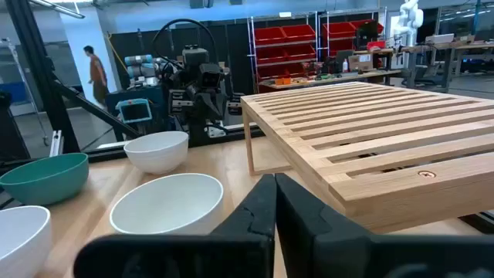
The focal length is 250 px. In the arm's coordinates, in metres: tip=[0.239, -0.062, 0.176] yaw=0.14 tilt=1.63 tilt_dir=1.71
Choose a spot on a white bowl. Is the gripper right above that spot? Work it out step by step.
White bowl: at (25, 220)
Where the gripper would land: (276, 229)
Gap right in the picture: about -0.342 m
Gap up in the picture: about 0.200 m
Picture right, in the arm's axes = (cos(yaw), sin(yaw)) = (cos(0.14), sin(0.14)) = (0.990, 0.140)
Picture up, in the arm's axes = (-sin(yaw), cos(yaw)) = (-0.140, 0.990)
Move = gap right * picture right + gap up * picture up = -0.342 * (0.990, 0.140) + 0.200 * (-0.140, 0.990) = (-0.367, 0.150) m
New position = tip + move = (0.239, -0.062) + (-0.367, 0.150) = (-0.128, 0.088) m
Length of the move = sqrt((-0.367)^2 + 0.150^2) = 0.396 m
Lined up (within 0.02 m)? 0.396 >= 0.02, so no
